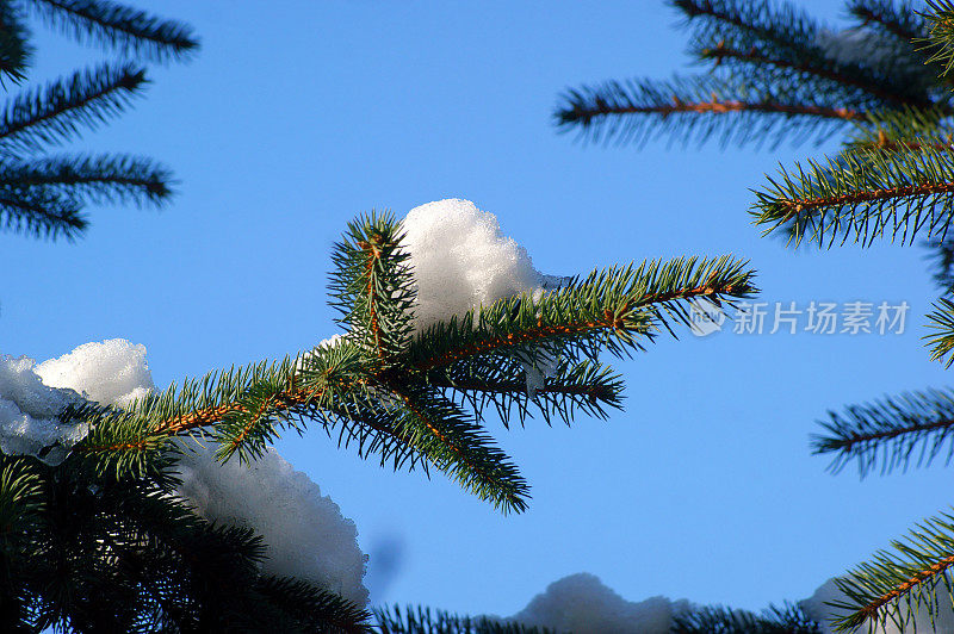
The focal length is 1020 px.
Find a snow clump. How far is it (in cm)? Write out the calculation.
Location: (277, 517)
Edge pixels: (184, 451), (367, 594)
Size in pixels = sqrt((367 - 184)^2 + (594 - 451)^2) = 232 px
True size ≈ 13.0 cm
Distance = focal length * true size / size in pixels = 1020 * 13.0 / 232 = 57.2 cm
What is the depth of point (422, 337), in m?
0.483
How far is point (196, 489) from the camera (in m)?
0.559
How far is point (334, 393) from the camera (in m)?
0.469
